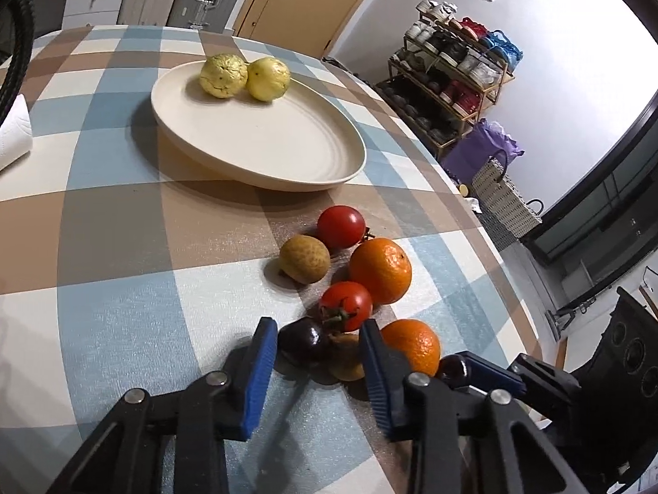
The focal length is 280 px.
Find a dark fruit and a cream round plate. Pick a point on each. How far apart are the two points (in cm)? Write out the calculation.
Dark fruit: at (303, 342), depth: about 12.0 cm
Cream round plate: at (296, 143), depth: about 23.8 cm
Gap in the image plane: about 13.9 cm
Depth gap = 23.8 - 12.0 = 11.8 cm
Distance = sqrt(gap in the image plane^2 + depth gap^2) = sqrt(13.9^2 + 11.8^2) = 18.2 cm
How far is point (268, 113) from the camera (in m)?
0.246
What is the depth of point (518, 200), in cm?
83.9
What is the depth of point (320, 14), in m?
1.670
